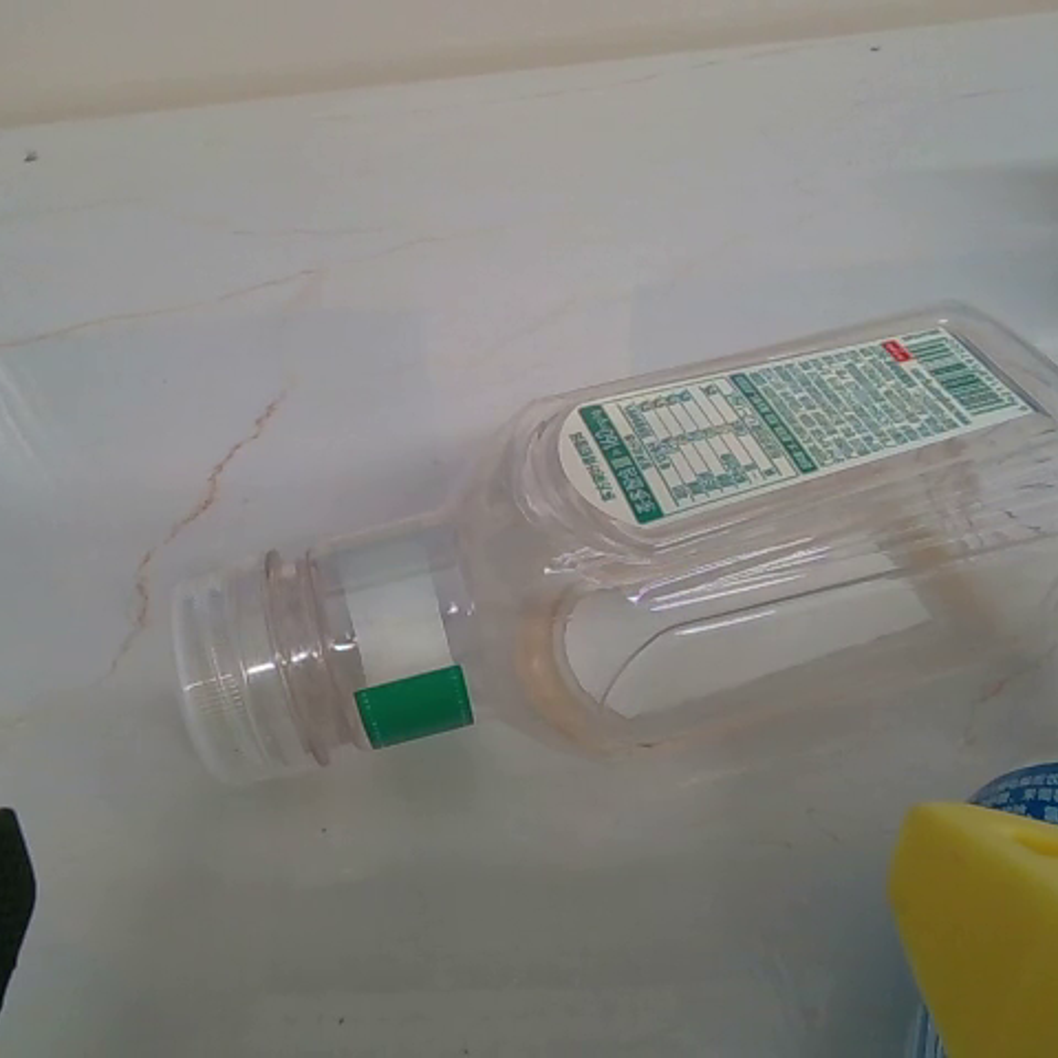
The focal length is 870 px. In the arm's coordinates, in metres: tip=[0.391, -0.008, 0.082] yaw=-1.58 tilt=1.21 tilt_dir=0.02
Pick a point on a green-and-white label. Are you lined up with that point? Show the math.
Green-and-white label: pixel (790, 428)
Going straight down, the gripper lands at: (494, 1017)
Offset right in the image ~ 0.056 m
Offset up in the image ~ 0.072 m
Image right, in the arm's axes = (cos(yaw), sin(yaw)) = (cos(-1.58), sin(-1.58)) = (-0.009, -1.000)
Image up, in the arm's axes = (-sin(yaw), cos(yaw)) = (1.000, -0.009)
Move = offset right * image right + offset up * image up = 0.056 * (-0.009, -1.000) + 0.072 * (1.000, -0.009) = (0.071, -0.057) m
New position = tip + move = (0.391, -0.008) + (0.071, -0.057) = (0.462, -0.065) m
Distance to move = sqrt(0.071**2 + (-0.057)**2) = 0.091 m
Lined up (within 0.02 m)? 0.091 >= 0.02, so no
